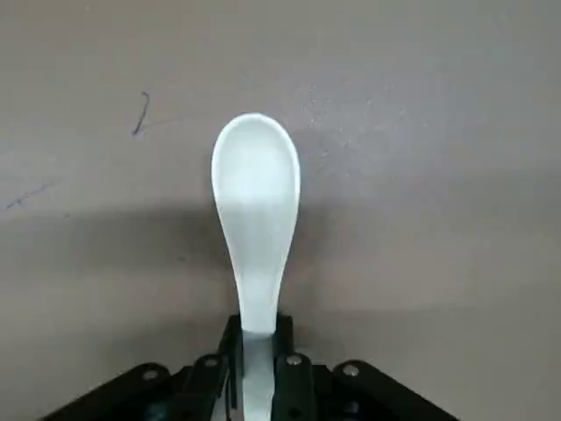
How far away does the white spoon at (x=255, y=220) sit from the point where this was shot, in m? 0.145 m
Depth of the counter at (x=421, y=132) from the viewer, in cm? 15.8 cm
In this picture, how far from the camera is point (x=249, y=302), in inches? 5.7 in
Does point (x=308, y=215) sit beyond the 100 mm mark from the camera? yep
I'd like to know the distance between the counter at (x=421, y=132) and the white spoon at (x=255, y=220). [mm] 88 mm
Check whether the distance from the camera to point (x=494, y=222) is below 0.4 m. yep
